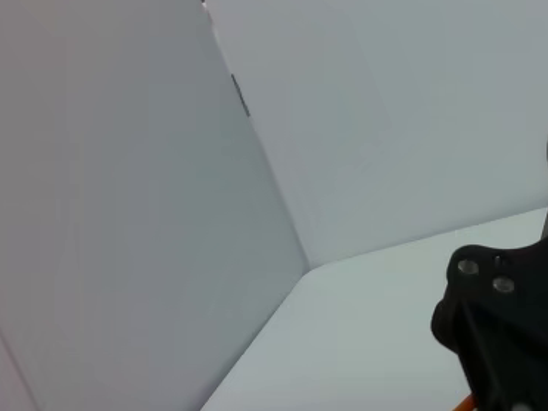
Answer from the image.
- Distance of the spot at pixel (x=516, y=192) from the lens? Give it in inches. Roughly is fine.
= 32
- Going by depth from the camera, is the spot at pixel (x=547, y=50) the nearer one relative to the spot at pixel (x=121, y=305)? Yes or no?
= No.
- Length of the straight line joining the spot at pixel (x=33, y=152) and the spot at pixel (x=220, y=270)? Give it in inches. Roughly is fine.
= 9
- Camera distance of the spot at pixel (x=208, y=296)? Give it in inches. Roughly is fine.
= 29
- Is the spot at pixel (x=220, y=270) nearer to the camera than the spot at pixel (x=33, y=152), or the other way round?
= spot at pixel (x=33, y=152)
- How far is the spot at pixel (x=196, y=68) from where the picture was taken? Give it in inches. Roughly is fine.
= 32
